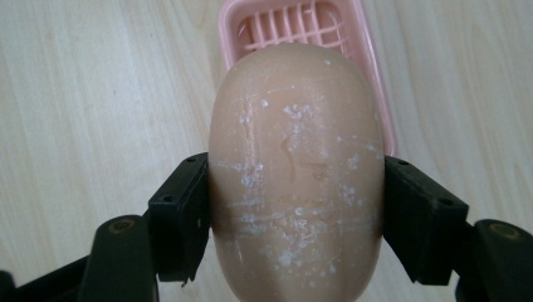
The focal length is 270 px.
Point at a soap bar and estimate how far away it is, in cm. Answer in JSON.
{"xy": [297, 176], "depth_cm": 7.1}
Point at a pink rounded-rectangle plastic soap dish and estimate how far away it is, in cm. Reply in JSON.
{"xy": [259, 23], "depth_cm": 16.0}
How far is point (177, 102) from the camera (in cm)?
18.3
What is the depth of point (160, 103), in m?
0.183
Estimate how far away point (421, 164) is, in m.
0.187
